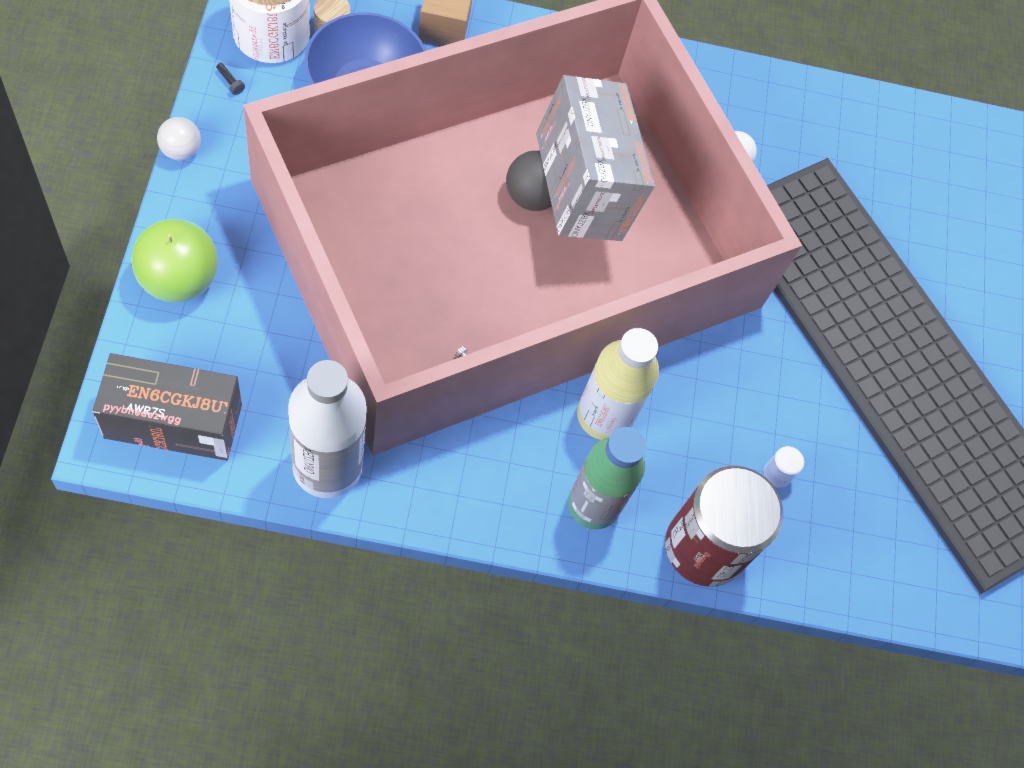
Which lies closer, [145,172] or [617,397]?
[617,397]

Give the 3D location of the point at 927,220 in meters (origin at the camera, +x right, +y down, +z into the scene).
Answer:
(0.416, -0.164, 1.345)

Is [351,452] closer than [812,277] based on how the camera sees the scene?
Yes

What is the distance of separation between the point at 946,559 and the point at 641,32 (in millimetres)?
567

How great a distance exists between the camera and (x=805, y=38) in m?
2.51

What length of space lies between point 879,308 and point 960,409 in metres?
0.12

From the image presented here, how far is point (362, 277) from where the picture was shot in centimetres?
123.7

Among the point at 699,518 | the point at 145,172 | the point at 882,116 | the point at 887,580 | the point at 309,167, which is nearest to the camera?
the point at 699,518

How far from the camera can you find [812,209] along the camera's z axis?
1314 millimetres

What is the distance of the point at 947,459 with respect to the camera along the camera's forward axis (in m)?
1.22

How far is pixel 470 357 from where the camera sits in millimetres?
1089

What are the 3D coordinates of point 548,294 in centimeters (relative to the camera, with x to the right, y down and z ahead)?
(3.4, -8.4, 125.4)

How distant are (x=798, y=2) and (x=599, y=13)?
1.43 m

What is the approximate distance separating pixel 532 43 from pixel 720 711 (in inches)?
44.25

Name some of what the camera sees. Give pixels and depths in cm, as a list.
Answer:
- ball [179,138]: 123.4 cm
- cube [444,21]: 132.3 cm

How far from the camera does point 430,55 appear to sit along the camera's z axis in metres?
1.20

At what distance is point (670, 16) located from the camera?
2494mm

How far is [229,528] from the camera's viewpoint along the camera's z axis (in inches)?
78.76
